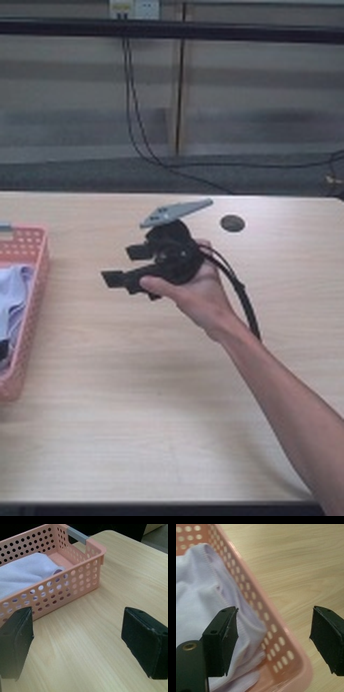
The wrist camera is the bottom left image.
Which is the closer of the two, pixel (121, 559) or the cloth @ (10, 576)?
the cloth @ (10, 576)
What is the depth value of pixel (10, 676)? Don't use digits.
seven centimetres
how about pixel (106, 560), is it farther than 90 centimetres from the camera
no
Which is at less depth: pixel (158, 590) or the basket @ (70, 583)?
the basket @ (70, 583)
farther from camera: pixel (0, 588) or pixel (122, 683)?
pixel (0, 588)
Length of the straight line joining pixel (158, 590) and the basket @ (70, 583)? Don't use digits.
seventeen centimetres
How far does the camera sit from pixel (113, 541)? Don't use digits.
forty-six centimetres
